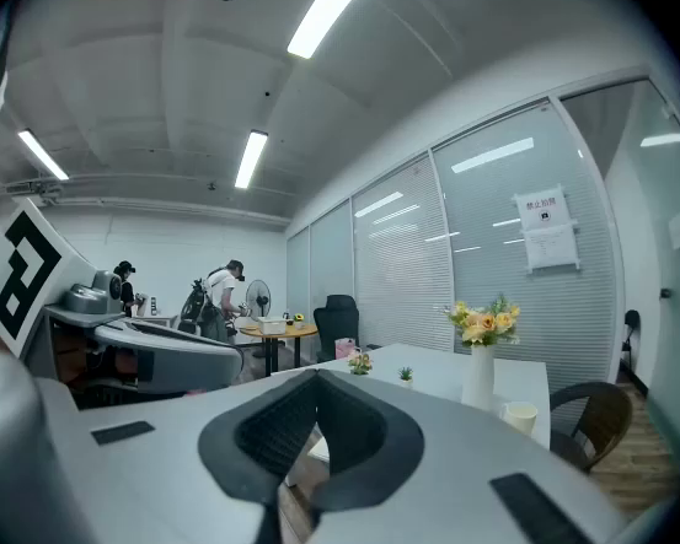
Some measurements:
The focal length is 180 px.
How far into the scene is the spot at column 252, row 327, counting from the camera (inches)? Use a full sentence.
The distance between the lens and the spot at column 252, row 327 is 74.8 inches.

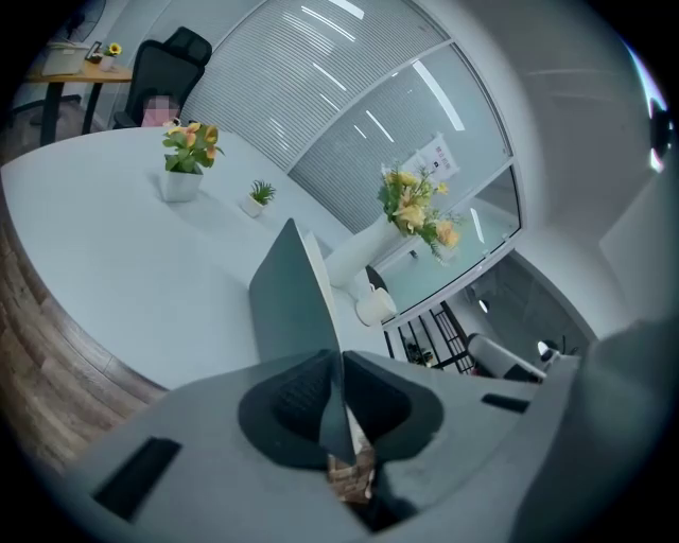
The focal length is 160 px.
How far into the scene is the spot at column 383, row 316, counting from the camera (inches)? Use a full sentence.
The distance between the lens and the spot at column 383, row 316 is 16.9 inches.

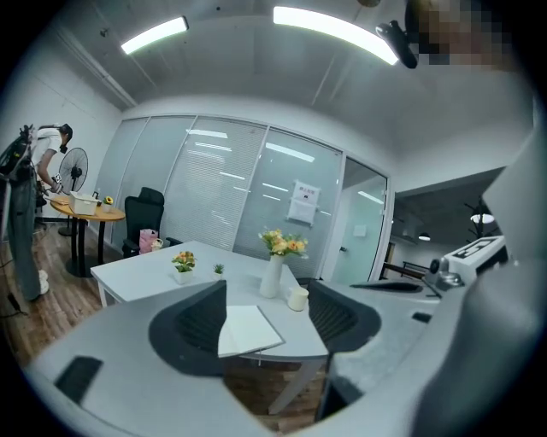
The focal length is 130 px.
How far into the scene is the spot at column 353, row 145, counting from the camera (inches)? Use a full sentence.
The distance between the lens and the spot at column 353, row 145 is 62.0 inches.

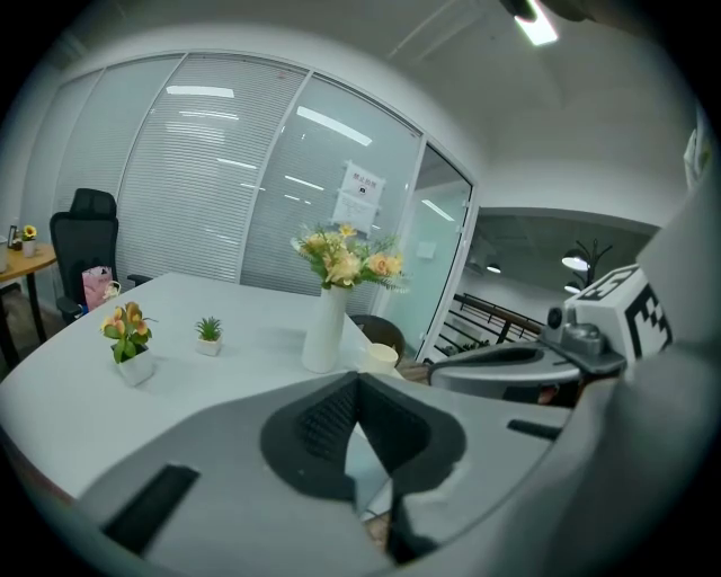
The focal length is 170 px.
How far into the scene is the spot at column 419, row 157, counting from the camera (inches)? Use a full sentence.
The distance between the lens and the spot at column 419, row 157 is 48.7 inches.

